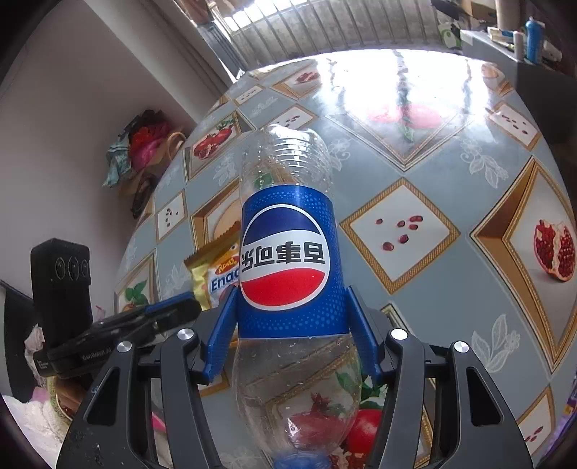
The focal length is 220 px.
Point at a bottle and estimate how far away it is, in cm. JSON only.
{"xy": [297, 368], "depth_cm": 8.7}
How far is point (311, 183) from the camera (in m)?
0.123
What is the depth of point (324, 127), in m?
0.212
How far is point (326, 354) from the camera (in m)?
0.090
